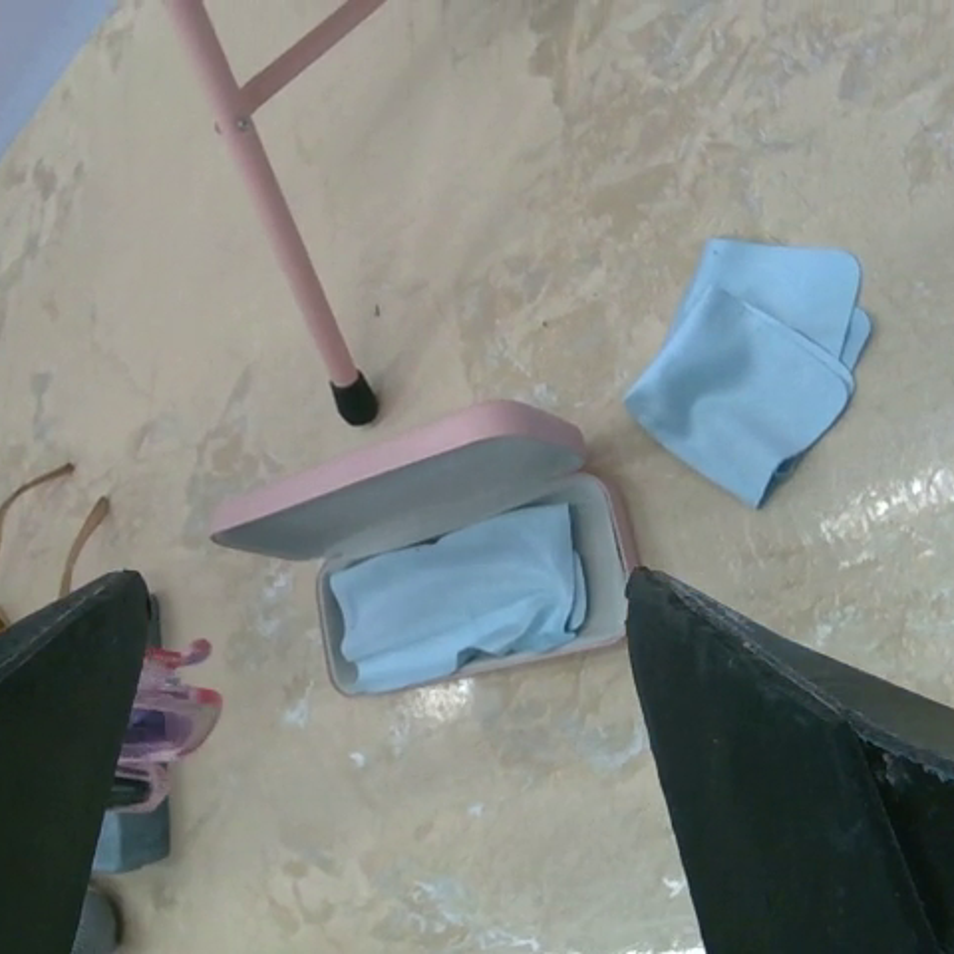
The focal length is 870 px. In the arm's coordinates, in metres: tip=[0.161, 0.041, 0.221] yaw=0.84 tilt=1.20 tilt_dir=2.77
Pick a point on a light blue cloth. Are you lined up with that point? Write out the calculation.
Light blue cloth: at (738, 398)
Spot straight below the gripper: (785, 673)
Error right in the picture ≈ -0.002 m
Error up in the picture ≈ 0.099 m
Picture right, in the arm's axes = (cos(yaw), sin(yaw)) = (cos(0.84), sin(0.84)) = (0.667, 0.745)
Picture up, in the arm's axes = (-sin(yaw), cos(yaw)) = (-0.745, 0.667)
Move = error right * picture right + error up * picture up = -0.002 * (0.667, 0.745) + 0.099 * (-0.745, 0.667) = (-0.075, 0.065) m
New position = tip + move = (0.161, 0.041) + (-0.075, 0.065) = (0.086, 0.106) m
Distance to move = sqrt((-0.075)^2 + 0.065^2) = 0.099 m
Lined up (within 0.02 m)? 0.099 >= 0.02, so no
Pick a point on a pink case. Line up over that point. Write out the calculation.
Pink case: at (491, 462)
Spot straight below the gripper: (785, 673)
Error right in the picture ≈ -0.079 m
Error up in the picture ≈ 0.079 m
Picture right, in the arm's axes = (cos(yaw), sin(yaw)) = (cos(0.84), sin(0.84)) = (0.667, 0.745)
Picture up, in the arm's axes = (-sin(yaw), cos(yaw)) = (-0.745, 0.667)
Move = error right * picture right + error up * picture up = -0.079 * (0.667, 0.745) + 0.079 * (-0.745, 0.667) = (-0.112, -0.006) m
New position = tip + move = (0.161, 0.041) + (-0.112, -0.006) = (0.049, 0.035) m
Distance to move = sqrt((-0.112)^2 + (-0.006)^2) = 0.112 m
Already lined up (within 0.02 m)? 0.112 >= 0.02, so no
